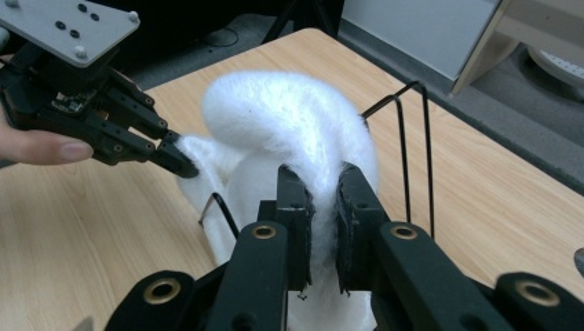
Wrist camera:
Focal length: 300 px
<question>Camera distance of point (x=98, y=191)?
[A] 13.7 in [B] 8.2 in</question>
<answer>A</answer>
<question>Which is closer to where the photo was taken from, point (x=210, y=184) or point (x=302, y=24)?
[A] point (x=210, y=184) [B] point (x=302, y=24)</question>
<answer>A</answer>
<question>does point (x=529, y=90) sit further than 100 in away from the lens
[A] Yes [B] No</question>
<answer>B</answer>
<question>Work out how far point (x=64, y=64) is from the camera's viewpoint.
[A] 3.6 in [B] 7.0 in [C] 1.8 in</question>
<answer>B</answer>
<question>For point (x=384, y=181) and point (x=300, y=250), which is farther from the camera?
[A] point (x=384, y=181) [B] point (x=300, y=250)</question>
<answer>A</answer>
